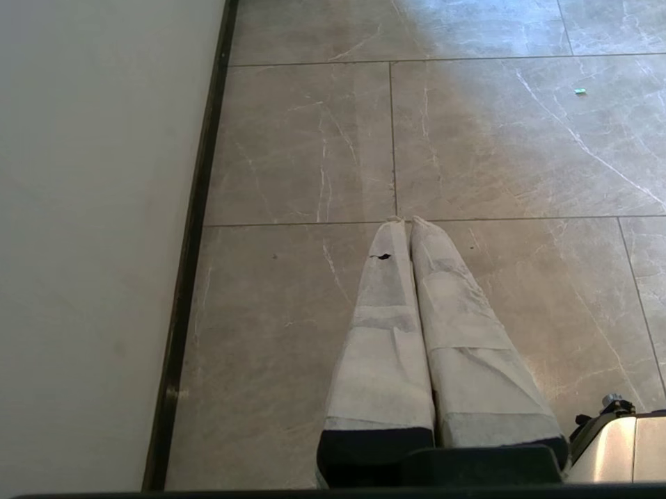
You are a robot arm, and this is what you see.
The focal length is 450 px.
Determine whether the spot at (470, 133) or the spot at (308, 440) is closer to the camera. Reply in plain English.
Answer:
The spot at (308, 440) is nearer.
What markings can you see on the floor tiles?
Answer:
The tiles have thin, pale, marble-like veins running across them.
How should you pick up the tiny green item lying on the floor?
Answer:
Pinch it gently with your fingertips.
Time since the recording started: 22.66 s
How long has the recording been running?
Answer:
The recording has been running for 22.66 seconds.
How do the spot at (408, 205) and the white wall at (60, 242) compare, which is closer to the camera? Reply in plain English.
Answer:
The white wall at (60, 242) is closer to the camera.
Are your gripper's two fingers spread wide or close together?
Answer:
The two fingers are close together, with only a narrow gap between them.
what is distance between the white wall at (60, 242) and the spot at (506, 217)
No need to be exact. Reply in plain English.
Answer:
Around 68 cm.
